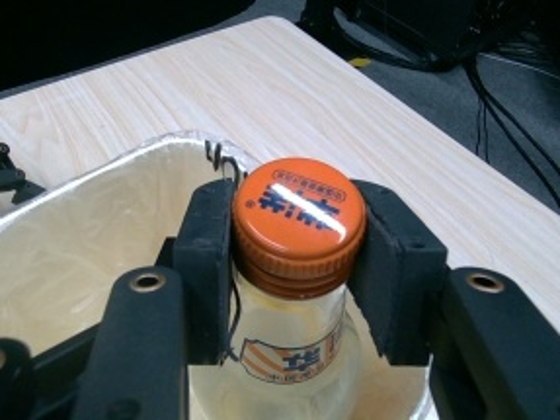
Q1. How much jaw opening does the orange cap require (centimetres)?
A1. Roughly 2.6 cm.

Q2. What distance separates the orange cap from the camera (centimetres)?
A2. The camera is 8.8 cm from the orange cap.

